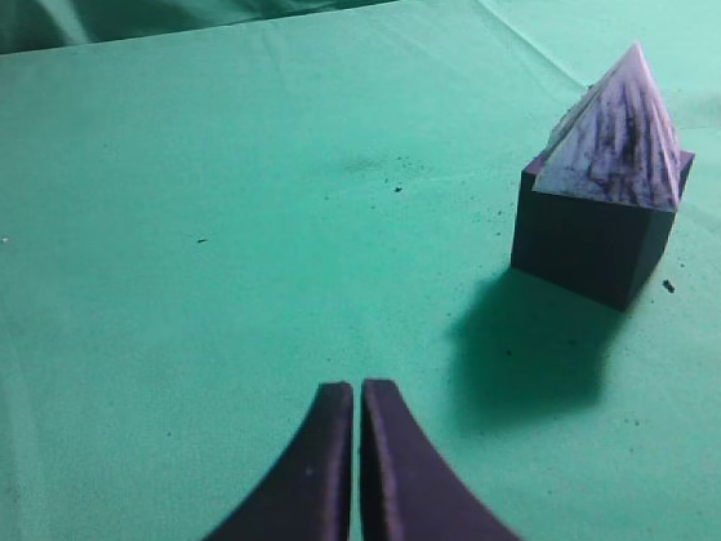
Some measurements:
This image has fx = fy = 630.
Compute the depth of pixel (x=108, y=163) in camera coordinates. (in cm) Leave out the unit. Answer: 46.8
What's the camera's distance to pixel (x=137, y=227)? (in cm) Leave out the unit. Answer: 40.5
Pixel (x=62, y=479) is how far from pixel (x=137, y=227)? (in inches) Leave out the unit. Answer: 7.0
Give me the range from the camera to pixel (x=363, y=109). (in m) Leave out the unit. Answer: 0.507
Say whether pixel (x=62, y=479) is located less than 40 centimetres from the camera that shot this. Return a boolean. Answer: True
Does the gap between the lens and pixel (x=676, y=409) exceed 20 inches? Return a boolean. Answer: False
